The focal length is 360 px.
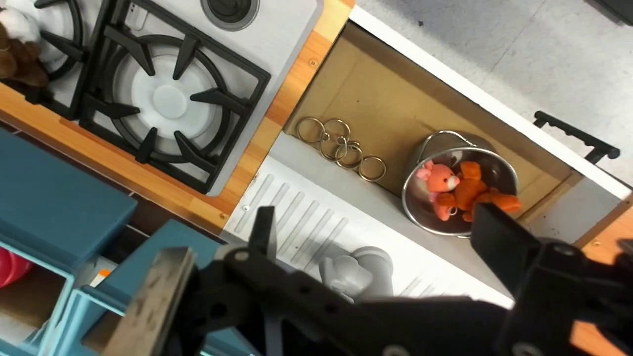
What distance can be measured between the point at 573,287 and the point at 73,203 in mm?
334

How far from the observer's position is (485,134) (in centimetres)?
41.4

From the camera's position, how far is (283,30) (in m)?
0.300

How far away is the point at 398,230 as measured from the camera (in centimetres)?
39.3

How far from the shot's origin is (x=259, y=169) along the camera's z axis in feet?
1.220

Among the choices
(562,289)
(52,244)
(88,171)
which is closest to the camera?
(562,289)

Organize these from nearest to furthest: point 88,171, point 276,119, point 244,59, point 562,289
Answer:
point 562,289
point 244,59
point 276,119
point 88,171

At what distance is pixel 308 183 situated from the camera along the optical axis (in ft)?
1.226

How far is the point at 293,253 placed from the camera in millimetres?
411

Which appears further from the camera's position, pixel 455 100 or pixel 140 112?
pixel 455 100

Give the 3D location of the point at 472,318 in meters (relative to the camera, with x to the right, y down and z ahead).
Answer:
(0.037, 0.033, 0.086)

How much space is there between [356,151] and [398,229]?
0.366ft

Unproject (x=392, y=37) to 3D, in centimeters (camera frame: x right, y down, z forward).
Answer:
(6.8, -12.2, 31.6)

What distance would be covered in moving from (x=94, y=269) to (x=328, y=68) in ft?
0.977

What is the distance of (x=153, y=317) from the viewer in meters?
0.085

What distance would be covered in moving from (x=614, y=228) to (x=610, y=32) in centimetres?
67.9

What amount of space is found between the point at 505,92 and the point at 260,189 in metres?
0.745

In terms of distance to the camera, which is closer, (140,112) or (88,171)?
(140,112)

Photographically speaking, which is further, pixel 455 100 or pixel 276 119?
pixel 455 100

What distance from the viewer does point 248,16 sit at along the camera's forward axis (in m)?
0.296

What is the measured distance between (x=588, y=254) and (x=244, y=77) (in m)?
0.386

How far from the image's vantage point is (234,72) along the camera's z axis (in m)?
0.315

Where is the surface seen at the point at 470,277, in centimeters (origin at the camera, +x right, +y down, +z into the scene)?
(17.0, 10.9, 39.8)
